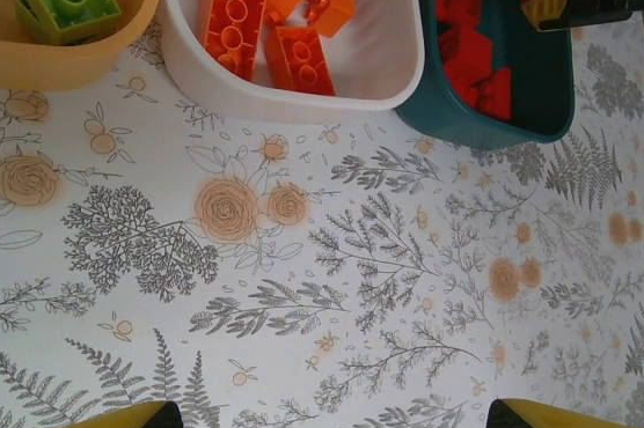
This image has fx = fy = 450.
Operator: Which half of the frame is the worse place to drop a tool that must not touch the green brick @ (67, 1), left or right?
Robot: left
Operator: To push the green brick @ (67, 1) toward the gripper, which side of it should your hand go on, left or right, as seen from the camera?
Robot: left
Operator: Where, left or right, would the orange bin @ (56, 65) be in a left-right mirrored copy of the picture?
Robot: right
Operator: With pixel columns counted from the left edge, is the centre column minus the orange bin @ (56, 65)'s column positive or negative?
Robot: positive
